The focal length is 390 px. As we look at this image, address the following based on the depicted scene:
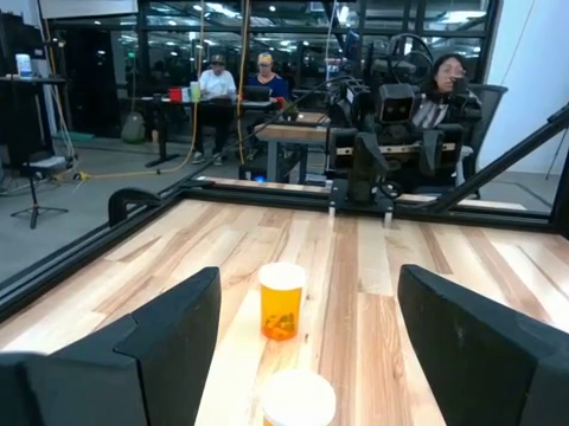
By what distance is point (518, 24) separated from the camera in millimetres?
3443

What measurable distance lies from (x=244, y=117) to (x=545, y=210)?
9.629ft

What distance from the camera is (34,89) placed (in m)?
3.16

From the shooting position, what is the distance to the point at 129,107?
428.8 cm

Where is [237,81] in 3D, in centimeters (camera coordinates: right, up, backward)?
(-46.7, 130.9, -380.9)

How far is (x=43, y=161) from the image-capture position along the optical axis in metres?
3.15

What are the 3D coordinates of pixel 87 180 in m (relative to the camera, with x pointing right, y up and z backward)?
(-1.912, 0.315, -3.676)

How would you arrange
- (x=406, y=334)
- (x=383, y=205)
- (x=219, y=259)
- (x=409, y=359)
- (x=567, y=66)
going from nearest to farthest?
1. (x=409, y=359)
2. (x=406, y=334)
3. (x=219, y=259)
4. (x=383, y=205)
5. (x=567, y=66)

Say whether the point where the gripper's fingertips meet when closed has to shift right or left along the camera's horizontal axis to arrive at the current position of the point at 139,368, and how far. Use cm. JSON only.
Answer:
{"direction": "left", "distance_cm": 3.1}

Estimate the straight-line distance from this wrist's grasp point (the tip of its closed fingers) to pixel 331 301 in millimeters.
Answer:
365

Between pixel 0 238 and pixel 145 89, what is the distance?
7.589 ft

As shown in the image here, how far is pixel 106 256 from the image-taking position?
1.759 feet

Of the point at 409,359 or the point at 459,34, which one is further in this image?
the point at 459,34

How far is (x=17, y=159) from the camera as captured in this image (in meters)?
3.24

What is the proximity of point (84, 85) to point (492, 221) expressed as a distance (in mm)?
4619

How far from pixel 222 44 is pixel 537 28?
9.711 ft

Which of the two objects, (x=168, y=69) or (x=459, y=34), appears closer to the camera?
(x=459, y=34)

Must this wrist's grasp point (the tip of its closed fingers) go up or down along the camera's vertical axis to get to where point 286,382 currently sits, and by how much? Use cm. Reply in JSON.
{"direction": "down", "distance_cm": 8.6}

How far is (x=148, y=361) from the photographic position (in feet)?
0.20

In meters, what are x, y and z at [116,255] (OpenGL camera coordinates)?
(-0.240, -0.060, -0.542)

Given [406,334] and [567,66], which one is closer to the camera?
[406,334]

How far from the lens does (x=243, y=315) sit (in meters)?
0.42

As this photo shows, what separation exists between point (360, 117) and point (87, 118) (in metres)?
4.54

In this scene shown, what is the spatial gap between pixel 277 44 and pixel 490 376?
4.28 m

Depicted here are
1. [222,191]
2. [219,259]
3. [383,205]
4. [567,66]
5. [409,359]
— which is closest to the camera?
[409,359]

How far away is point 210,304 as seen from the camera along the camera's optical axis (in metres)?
0.09

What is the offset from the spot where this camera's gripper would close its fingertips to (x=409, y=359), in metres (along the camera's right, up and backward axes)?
(0.112, -0.121, -0.260)
